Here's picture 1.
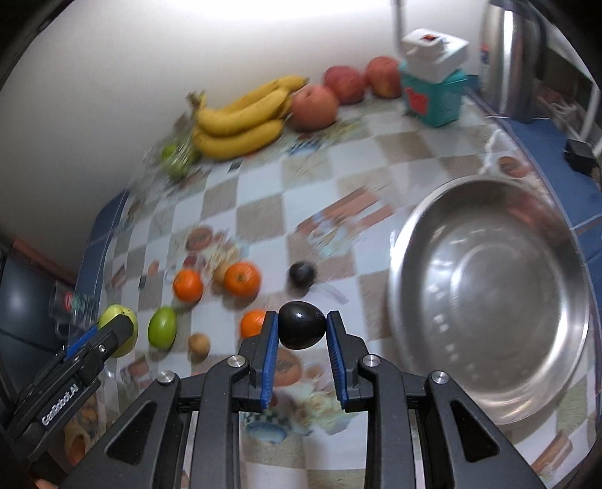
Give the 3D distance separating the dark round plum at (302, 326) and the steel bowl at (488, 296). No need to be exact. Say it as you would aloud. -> One hundred eighty millimetres.
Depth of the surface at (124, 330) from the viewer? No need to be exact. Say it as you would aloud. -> One hundred twenty-six millimetres.
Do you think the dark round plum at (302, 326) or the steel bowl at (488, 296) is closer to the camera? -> The dark round plum.
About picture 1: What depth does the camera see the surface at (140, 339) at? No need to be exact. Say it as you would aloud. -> Two hundred seventy-six millimetres.
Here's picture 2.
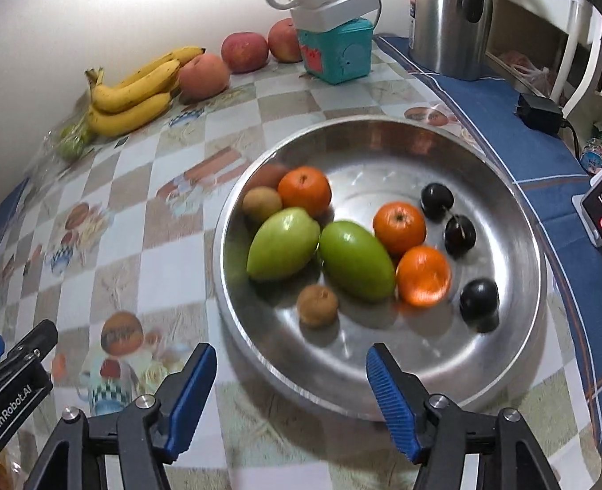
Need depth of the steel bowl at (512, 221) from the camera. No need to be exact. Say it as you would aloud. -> One hundred sixty-five millimetres.
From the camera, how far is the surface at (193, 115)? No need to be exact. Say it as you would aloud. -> Three hundred seventeen millimetres.
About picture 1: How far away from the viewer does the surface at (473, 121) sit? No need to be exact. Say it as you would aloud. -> Two hundred thirty-two millimetres.
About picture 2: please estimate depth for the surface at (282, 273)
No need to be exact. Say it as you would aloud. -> One hundred seventy-two millimetres.
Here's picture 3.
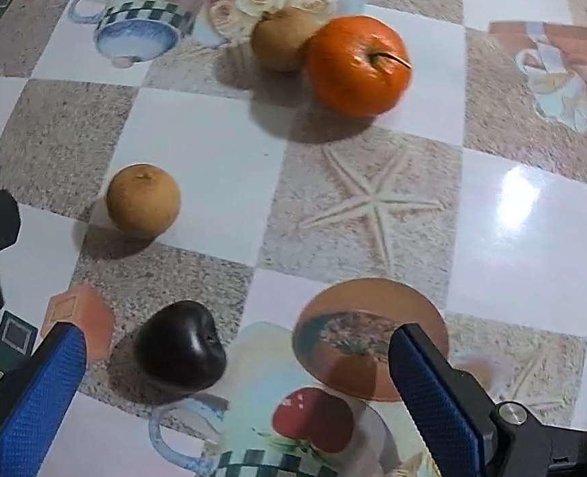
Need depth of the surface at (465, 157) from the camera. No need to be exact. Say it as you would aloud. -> One hundred forty-eight millimetres.
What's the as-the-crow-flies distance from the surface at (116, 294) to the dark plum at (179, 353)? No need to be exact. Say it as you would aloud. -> Forty-three millimetres.
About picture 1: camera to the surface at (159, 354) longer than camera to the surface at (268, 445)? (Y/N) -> Y.
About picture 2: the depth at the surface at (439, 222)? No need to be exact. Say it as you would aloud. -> One hundred ninety-eight millimetres.
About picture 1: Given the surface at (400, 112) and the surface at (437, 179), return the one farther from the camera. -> The surface at (400, 112).
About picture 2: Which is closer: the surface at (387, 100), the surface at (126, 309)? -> The surface at (126, 309).
